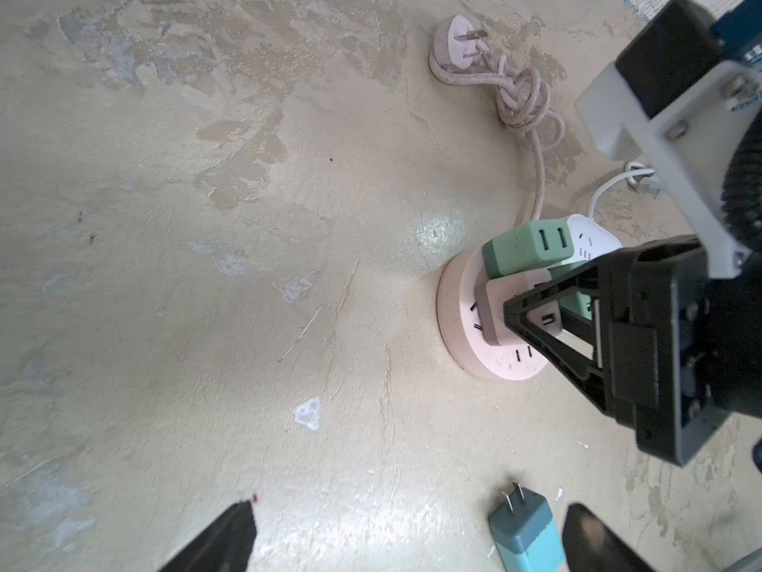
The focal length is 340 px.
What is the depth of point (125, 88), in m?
0.18
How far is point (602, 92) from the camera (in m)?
0.14
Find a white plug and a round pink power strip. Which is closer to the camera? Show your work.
White plug: at (456, 34), depth ≈ 27.1 cm
Round pink power strip: at (514, 363), depth ≈ 24.1 cm
Compare the depths: 24.1 < 27.1
Closer: round pink power strip
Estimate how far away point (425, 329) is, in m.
0.25
